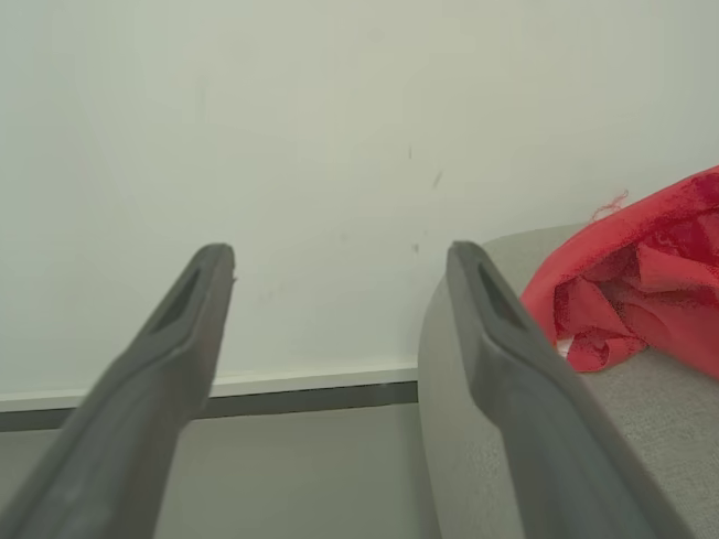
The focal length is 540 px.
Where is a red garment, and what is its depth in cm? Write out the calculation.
Location: (689, 278)
Edges: (682, 360), (695, 175)
Size in pixels = sqrt((695 - 682)**2 + (360 - 175)**2) = 185 px
Actual size ~ 10.6 cm
Distance = focal length * actual size / size in pixels = 540 * 10.6 / 185 = 30.9 cm
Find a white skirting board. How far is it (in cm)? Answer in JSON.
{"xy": [243, 383], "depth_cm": 76.0}
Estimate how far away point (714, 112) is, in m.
0.61
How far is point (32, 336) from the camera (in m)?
0.73
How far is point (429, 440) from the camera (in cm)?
52.4
